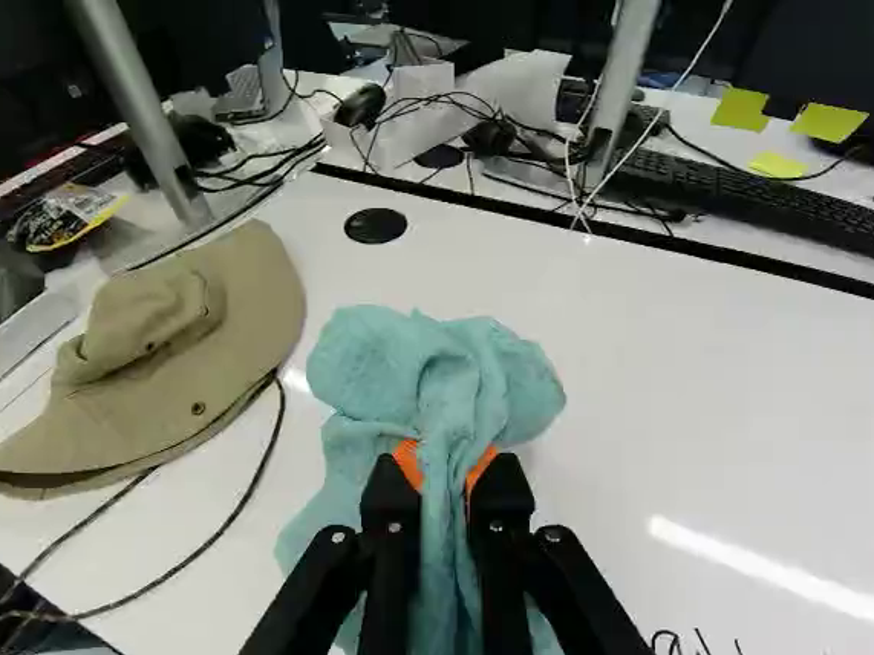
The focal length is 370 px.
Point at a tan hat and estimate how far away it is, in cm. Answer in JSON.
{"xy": [189, 335], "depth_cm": 34.1}
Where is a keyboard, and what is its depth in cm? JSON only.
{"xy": [746, 198], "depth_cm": 49.4}
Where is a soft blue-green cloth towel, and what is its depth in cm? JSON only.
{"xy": [400, 374], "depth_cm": 17.3}
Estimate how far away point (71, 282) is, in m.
0.506
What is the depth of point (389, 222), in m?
0.517
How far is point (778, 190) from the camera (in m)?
0.516
